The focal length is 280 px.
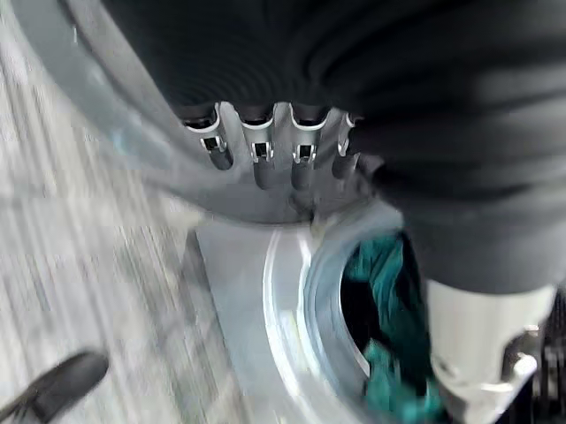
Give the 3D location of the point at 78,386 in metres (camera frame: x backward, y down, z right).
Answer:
(-0.415, 0.239, -0.316)

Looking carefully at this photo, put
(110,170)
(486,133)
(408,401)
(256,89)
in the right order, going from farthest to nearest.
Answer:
(110,170), (408,401), (256,89), (486,133)

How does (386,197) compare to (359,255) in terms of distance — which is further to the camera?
(359,255)

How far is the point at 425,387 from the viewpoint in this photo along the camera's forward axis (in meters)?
0.38

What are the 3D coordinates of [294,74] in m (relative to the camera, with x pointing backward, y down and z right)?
(-0.068, -0.038, 0.001)

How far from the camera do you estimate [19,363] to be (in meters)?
0.38

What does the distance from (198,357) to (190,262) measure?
186 millimetres

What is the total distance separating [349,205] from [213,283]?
1.168ft

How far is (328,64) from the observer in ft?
0.20

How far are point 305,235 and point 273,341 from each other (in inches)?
7.70

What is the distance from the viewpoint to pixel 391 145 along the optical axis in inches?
2.67

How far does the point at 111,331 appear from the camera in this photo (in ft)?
1.51

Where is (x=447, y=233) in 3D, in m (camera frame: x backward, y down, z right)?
(-0.073, 0.002, 0.042)

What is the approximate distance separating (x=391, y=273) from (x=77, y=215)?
0.54 m

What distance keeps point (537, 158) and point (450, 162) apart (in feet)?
0.05

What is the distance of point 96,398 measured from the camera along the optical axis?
427mm

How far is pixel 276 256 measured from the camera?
0.45 metres

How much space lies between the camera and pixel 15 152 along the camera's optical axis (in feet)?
1.42

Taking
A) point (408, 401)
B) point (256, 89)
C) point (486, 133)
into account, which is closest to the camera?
point (486, 133)

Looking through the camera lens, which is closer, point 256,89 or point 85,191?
point 256,89

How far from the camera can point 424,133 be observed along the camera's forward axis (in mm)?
61

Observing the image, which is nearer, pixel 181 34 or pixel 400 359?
pixel 181 34

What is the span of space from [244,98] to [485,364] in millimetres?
107
